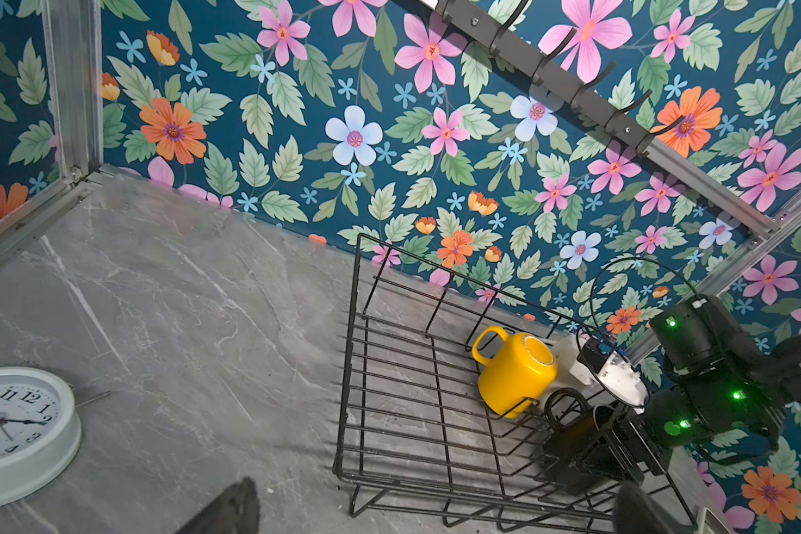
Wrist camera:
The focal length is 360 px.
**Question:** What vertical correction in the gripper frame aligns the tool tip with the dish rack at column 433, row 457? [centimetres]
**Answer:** The up/down move of the end effector in its own frame that lines it up with the dish rack at column 433, row 457 is 28.8 cm down.

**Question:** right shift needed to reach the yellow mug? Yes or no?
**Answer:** Yes

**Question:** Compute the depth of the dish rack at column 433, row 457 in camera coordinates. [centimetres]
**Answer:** In camera coordinates, the dish rack has a depth of 46.1 cm.

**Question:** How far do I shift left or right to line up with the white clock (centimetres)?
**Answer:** The left/right displacement of the white clock relative to the tool tip is 31.2 cm to the left.

